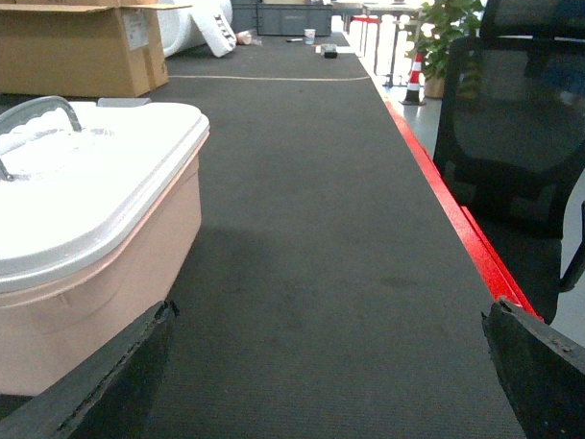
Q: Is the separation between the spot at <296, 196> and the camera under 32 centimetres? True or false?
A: False
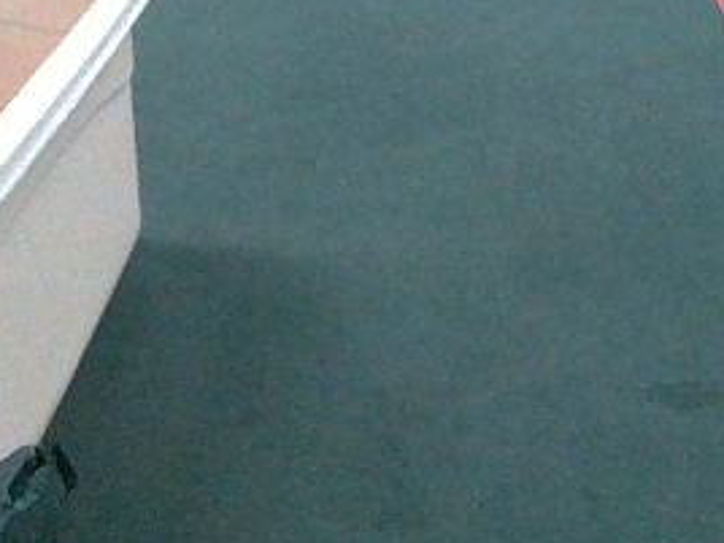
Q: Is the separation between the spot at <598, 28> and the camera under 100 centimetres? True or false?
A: True
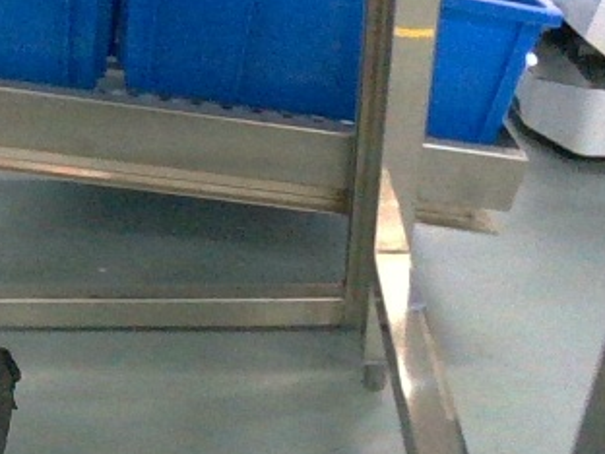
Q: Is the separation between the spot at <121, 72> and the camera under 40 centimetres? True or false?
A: False
